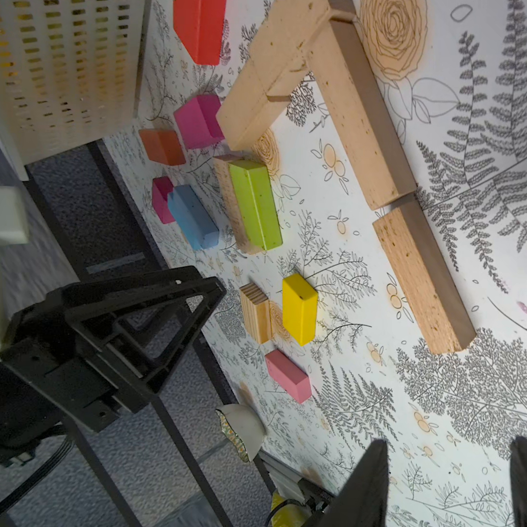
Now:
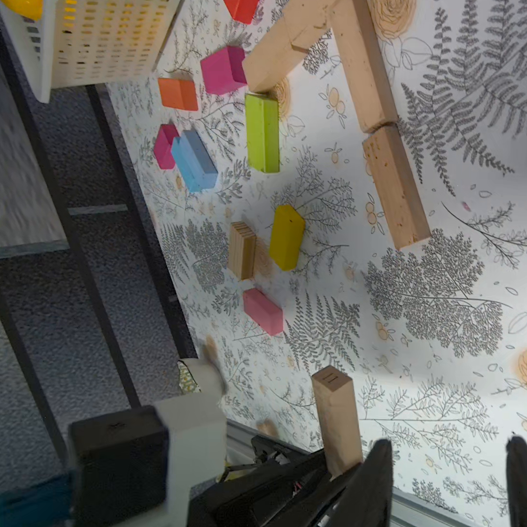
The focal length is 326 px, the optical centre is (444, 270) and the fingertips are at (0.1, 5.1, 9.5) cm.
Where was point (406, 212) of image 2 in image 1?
[441, 314]
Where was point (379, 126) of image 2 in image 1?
[392, 205]
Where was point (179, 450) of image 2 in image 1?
out of view
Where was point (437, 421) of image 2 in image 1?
out of view
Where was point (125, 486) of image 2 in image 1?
out of view
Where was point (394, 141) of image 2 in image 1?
[415, 222]
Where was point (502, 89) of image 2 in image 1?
out of view
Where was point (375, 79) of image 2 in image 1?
[379, 144]
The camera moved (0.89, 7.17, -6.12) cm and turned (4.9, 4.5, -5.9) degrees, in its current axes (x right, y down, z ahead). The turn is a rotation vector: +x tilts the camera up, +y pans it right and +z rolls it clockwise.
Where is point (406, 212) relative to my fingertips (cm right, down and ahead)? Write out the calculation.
In image 1: (441, 314)
Lens distortion: small
With the camera's turn undone = (441, 314) rotated by (-4.9, -4.5, 5.9) degrees = (409, 341)
Disparity in y = 341 - 212 = 129 px
Pixels from centre = 341 - 270 = 71 px
Depth = (focal length · move down - pixels from centre · move ahead) / disparity = (326 · 7.17 - 71 · (-6.12)) / 129 = (2337.42 - (-434.52)) / 129 = 2771.94 / 129 = 21.5 cm
Right of the camera ≈ -2.6 cm
Down from the camera ≈ -3.6 cm
From the fingertips = (right, down, depth) - fingertips = (-2.6, -3.6, 21.5) - (0.1, 5.1, 9.5) = (-2.7, -8.7, 12.0) cm
Would closing now pinch that exact spot? no
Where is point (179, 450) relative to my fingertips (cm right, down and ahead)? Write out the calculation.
In image 1: out of view, so can't triangulate
Depth by eye ≈ 13.4 cm
Right of the camera ≈ -11.0 cm
Down from the camera ≈ 6.9 cm
From the fingertips = (right, down, depth) - fingertips = (-11.0, 6.9, 13.4) - (0.1, 5.1, 9.5) = (-11.1, 1.8, 3.9) cm
Would closing now pinch that exact spot? no
